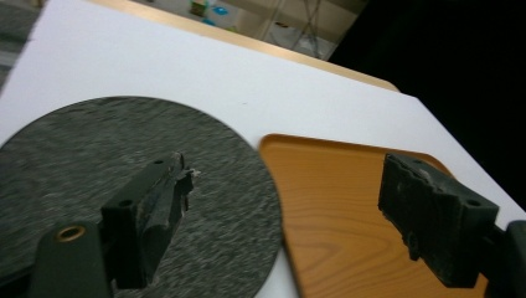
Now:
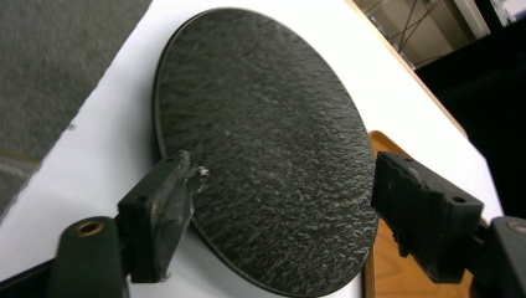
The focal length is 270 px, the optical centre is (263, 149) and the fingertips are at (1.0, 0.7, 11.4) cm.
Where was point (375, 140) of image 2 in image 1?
[272, 143]
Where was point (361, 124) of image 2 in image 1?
[242, 140]
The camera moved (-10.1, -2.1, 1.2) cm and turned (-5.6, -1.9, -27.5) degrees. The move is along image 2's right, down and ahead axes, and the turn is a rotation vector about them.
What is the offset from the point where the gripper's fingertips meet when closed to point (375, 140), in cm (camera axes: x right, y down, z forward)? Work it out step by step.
Same point in image 1: (272, 143)
Lens distortion: small
Corrected for the turn = (272, 143) rotated by (5.6, 1.9, 27.5) degrees = (289, 124)
Parallax in x = 289 − 375 = -86 px
Pixels from centre = 289 − 263 = 26 px
Depth = (focal length × move right − pixels from centre × move ahead) ÷ parallax = (270 × (-10.1) − 26 × 1.2) ÷ (-86) = (-2727 − 31.2) ÷ (-86) = -2758.2 ÷ (-86) = 32.1 cm
Right of the camera = (x − centre x) × depth ÷ focal length = (375 − 263) × 32.1 ÷ 270 = 13.3 cm
Down from the camera = (y − centre y) × depth ÷ focal length = (140 − 149) × 32.1 ÷ 270 = -1.1 cm
From the fingertips = (right, down, depth) − fingertips = (13.3, -1.1, 32.1) − (1.0, 0.7, 11.4) = (12.3, -1.8, 20.7) cm
Between the fingers? no
